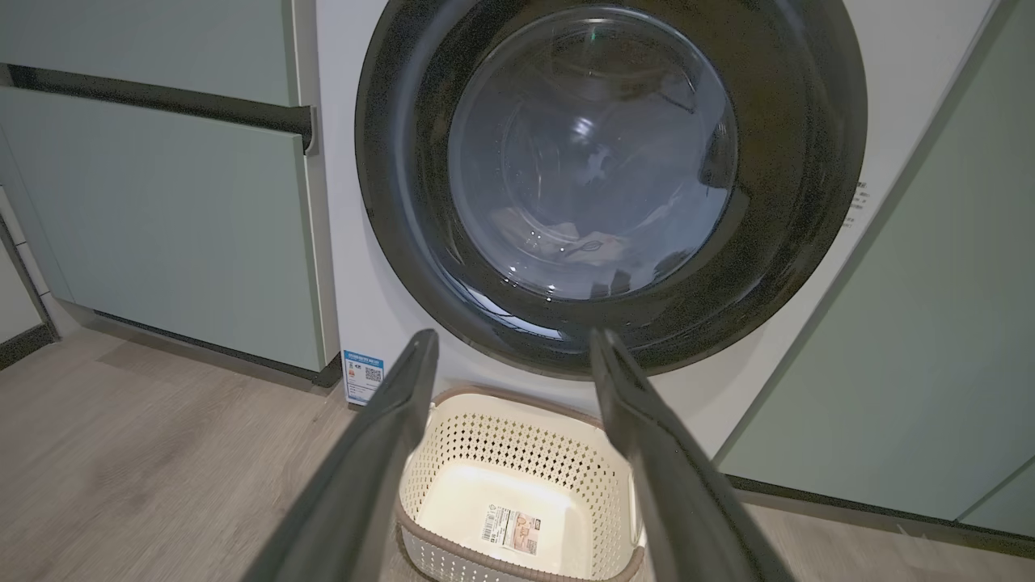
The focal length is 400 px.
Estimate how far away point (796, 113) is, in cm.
32.8
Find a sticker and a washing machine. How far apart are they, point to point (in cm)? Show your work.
Sticker: pixel (508, 528), depth ≈ 55.8 cm
Washing machine: pixel (616, 164), depth ≈ 41.5 cm
Offset across the image ≈ 48.7 cm
Depth offset = 55.8 - 41.5 = 14.3 cm
Distance = √(offset across the image² + depth offset²) = √(48.7² + 14.3²) = 50.8 cm
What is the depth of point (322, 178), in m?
0.496
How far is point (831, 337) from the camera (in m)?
0.452
